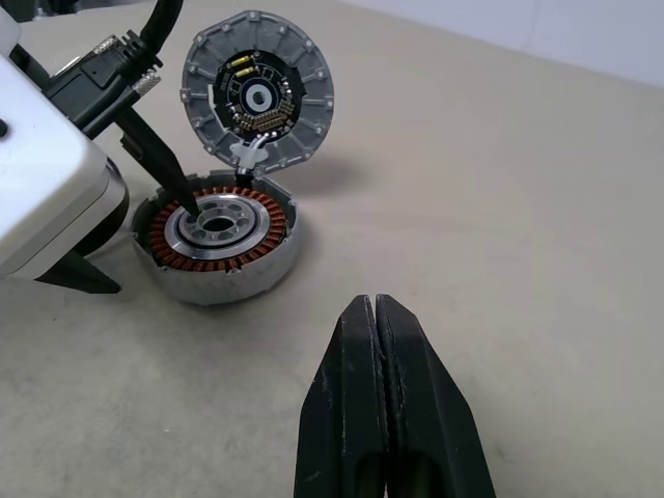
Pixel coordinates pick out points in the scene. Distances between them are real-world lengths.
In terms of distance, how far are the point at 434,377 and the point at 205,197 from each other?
0.638 ft

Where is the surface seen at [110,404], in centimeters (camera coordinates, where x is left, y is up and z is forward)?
(9.2, -6.5, 16.7)

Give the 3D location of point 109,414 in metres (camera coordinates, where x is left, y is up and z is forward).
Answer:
(0.090, -0.068, 0.164)

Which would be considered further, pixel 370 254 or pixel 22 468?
pixel 370 254

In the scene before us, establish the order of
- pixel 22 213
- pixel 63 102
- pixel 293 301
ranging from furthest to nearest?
1. pixel 293 301
2. pixel 63 102
3. pixel 22 213

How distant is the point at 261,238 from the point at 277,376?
2.78 inches

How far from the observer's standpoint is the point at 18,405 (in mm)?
166

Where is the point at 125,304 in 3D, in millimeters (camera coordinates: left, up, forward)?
(105, -29, 207)

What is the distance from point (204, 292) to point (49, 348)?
0.08 meters

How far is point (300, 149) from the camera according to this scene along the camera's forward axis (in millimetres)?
239

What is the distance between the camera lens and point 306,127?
23.4 cm

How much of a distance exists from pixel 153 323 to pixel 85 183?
113mm

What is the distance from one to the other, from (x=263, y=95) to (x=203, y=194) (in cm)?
6.6

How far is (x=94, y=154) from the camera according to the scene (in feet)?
0.34

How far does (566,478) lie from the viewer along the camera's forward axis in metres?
0.15

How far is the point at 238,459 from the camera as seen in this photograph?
152mm

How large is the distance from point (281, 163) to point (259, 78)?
4.8cm

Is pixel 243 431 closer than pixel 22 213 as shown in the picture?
No

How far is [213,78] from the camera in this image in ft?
0.73

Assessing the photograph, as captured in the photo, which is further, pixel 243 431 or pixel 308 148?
pixel 308 148

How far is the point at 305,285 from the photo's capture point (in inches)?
8.62

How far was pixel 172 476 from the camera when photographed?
0.15 m

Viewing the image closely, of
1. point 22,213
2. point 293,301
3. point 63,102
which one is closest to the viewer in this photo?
point 22,213
